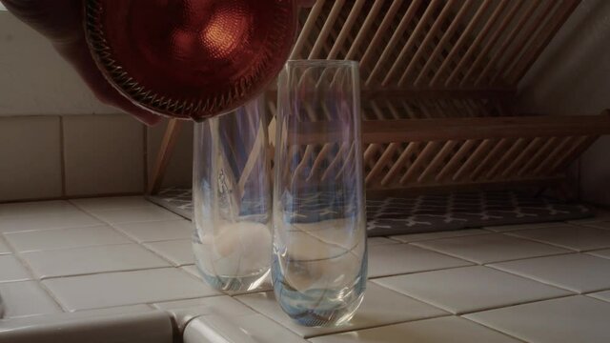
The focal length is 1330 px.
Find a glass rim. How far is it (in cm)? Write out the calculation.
Location: (321, 63)
Edge pixels: (286, 62), (358, 63)
Size in the image = sqrt((358 - 286)^2 + (63 - 62)^2) = 72 px
Actual size ≈ 3.8 cm
Distance = focal length * actual size / size in the image = 1330 * 3.8 / 72 = 70.2 cm
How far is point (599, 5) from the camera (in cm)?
110.1
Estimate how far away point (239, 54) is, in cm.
51.9
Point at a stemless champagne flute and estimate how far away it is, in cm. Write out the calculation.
Location: (319, 193)
Edge pixels: (319, 62), (319, 325)
Size in the image = 325 - 62 = 263 px
Actual size ≈ 13.6 cm
Distance = focal length * actual size / size in the image = 1330 * 13.6 / 263 = 68.8 cm
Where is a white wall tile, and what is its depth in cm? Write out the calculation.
Location: (103, 154)
Edge pixels: (64, 118), (142, 190)
Size in the image = sqrt((142 - 64)^2 + (190 - 118)^2) = 106 px
Actual size ≈ 9.6 cm
Distance = focal length * actual size / size in the image = 1330 * 9.6 / 106 = 120.5 cm
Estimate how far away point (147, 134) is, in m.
1.225
